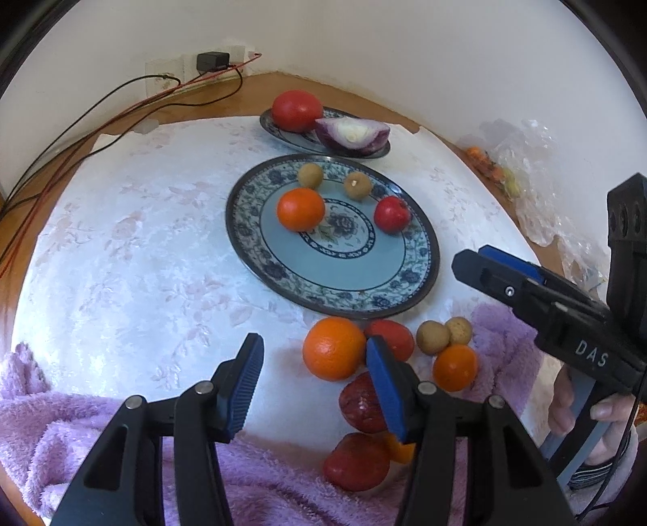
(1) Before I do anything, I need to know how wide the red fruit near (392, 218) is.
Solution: Roughly 3.0 cm
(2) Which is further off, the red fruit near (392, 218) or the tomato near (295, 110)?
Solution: The tomato
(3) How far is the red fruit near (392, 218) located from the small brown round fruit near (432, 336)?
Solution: Roughly 9.8 cm
